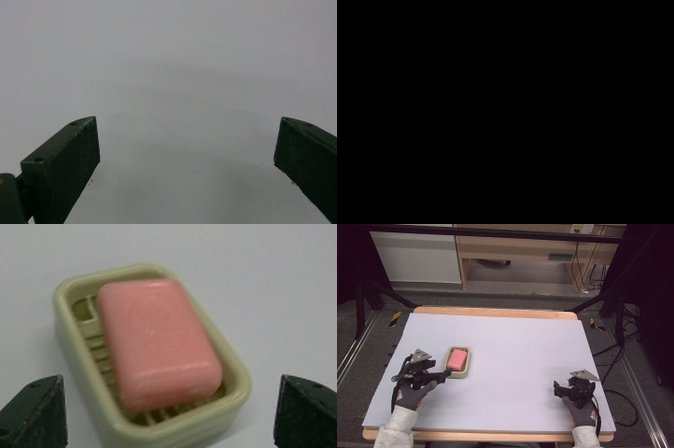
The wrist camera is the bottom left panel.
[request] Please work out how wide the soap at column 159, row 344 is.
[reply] 52 mm
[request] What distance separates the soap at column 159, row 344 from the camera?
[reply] 163 mm
